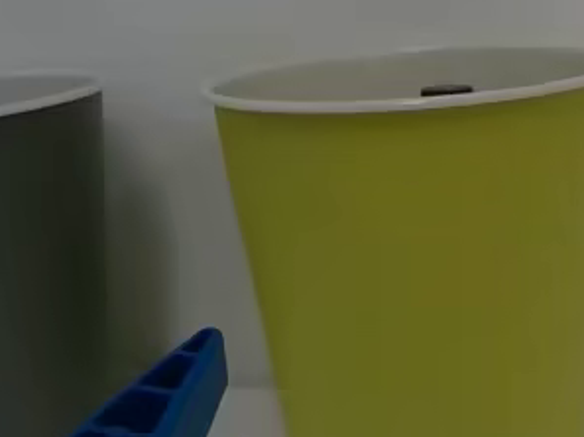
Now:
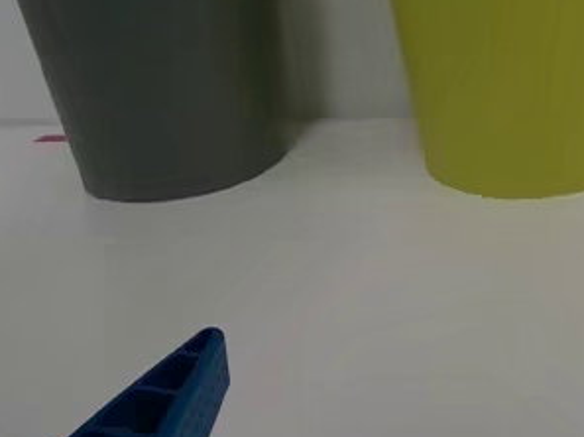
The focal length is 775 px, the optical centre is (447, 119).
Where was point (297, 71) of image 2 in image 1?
[143, 335]
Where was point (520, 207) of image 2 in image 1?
out of view
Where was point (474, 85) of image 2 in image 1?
out of view
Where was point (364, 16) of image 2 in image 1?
[230, 270]
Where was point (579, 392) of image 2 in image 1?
out of view
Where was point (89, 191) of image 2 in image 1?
out of view
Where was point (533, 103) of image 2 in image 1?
out of view
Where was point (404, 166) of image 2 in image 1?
out of view
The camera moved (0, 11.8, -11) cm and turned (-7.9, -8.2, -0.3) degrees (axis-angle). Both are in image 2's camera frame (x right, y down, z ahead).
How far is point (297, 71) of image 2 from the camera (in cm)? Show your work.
Match in image 1: (143, 335)
Lens distortion: small
Corrected for the turn = (143, 335) rotated by (7.9, 8.2, 0.3) degrees = (271, 215)
Shift in y = 215 − 71 = 144 px
Pixels from centre = 215 − 119 = 96 px
Depth = (focal length × move down − pixels from centre × move ahead) ÷ shift = (775 × 11.8 − 96 × (-11)) ÷ 144 = (9145 − (-1056)) ÷ 144 = 10201 ÷ 144 = 70.8 cm
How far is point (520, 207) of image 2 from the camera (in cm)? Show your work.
Match in image 1: out of view, so can't triangulate
Depth by eye ≈ 48.6 cm
